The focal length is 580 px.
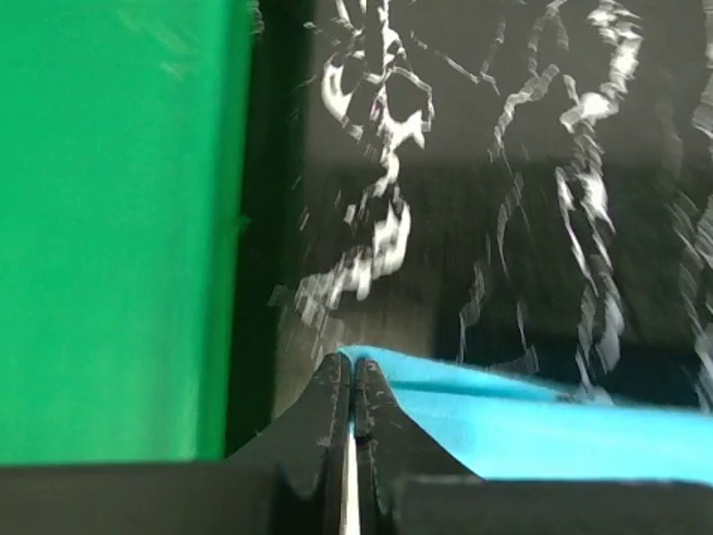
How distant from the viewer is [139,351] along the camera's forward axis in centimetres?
28.6

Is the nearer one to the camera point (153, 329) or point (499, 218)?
point (499, 218)

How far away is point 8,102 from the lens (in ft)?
1.017

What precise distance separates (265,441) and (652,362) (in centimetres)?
21.1

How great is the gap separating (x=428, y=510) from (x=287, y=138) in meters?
0.265

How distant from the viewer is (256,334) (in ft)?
0.913

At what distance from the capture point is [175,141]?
0.291 metres

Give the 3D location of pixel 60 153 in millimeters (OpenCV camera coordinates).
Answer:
(-152, -58, 302)

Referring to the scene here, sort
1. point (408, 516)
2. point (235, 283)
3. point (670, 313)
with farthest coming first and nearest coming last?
point (235, 283) → point (670, 313) → point (408, 516)

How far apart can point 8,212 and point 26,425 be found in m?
0.110

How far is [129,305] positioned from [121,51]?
0.422ft

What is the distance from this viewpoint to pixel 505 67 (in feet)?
0.879

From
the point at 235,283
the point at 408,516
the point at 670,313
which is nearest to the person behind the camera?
the point at 408,516

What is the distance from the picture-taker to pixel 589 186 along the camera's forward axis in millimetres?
257

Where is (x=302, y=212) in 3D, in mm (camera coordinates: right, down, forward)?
(-25, -26, 279)

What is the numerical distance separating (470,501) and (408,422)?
0.070 metres

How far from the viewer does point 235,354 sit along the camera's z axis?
0.917 ft

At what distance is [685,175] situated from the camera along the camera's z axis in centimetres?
25.0

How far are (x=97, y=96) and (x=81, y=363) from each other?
0.446 ft

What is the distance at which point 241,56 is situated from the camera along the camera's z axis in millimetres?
256

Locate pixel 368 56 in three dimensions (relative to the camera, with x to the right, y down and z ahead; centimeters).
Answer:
(0.6, -9.9, 28.0)

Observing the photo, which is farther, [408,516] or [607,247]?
[607,247]
